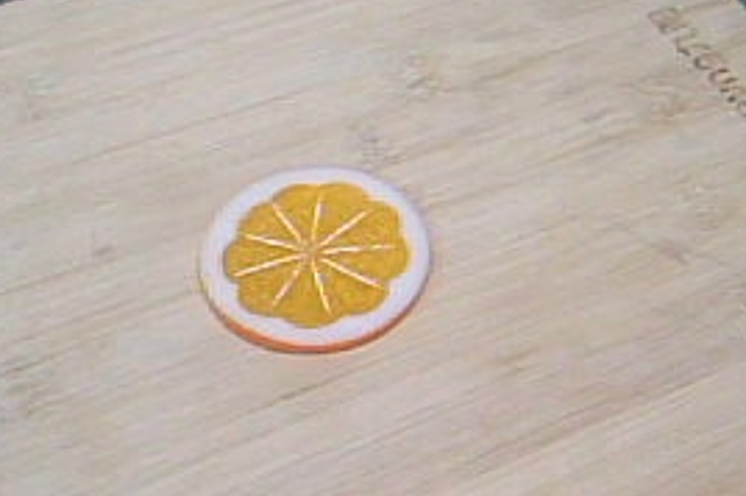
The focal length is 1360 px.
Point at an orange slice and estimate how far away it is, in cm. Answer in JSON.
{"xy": [318, 257], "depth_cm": 34.0}
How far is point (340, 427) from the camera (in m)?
0.31
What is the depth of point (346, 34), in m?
0.40
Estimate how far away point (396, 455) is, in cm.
30.6
